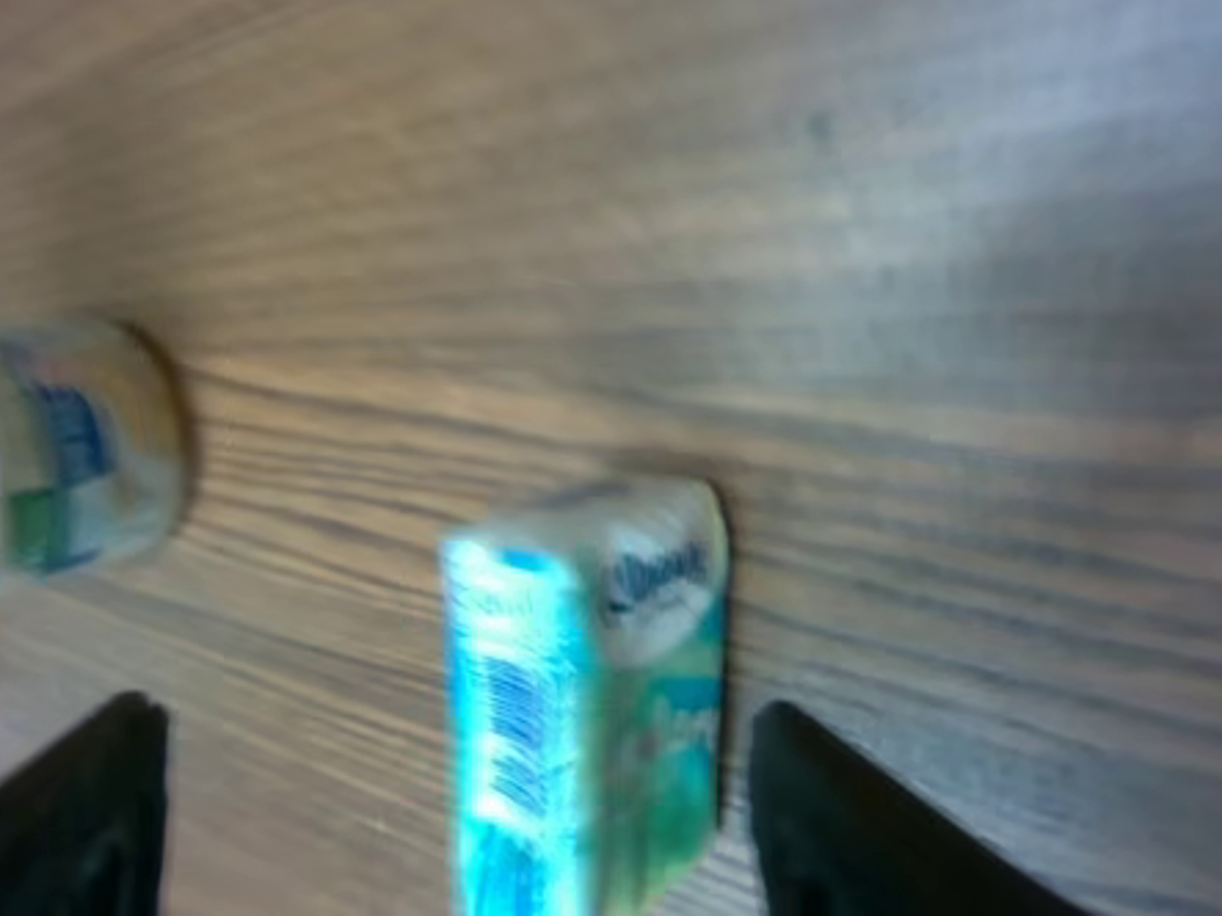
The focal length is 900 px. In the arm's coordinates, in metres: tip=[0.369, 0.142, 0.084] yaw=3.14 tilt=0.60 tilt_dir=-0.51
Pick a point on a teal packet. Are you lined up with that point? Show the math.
Teal packet: at (588, 575)
Going straight down, the gripper lands at: (629, 618)
Gap right in the image ≈ -0.004 m
Gap up in the image ≈ 0.008 m
Image right, in the arm's axes = (cos(yaw), sin(yaw)) = (cos(3.14), sin(3.14)) = (-1.000, 0.002)
Image up, in the arm's axes = (-sin(yaw), cos(yaw)) = (-0.002, -1.000)
Move = gap right × image right + gap up × image up = -0.004 × (-1.000, 0.002) + 0.008 × (-0.002, -1.000) = (0.004, -0.008) m
Target = tip + move = (0.369, 0.142) + (0.004, -0.008) = (0.373, 0.134) m
Distance to move = √(0.004² + (-0.008)²) = 0.009 m
Lined up (within 0.02 m)? 0.009 < 0.02, so yes
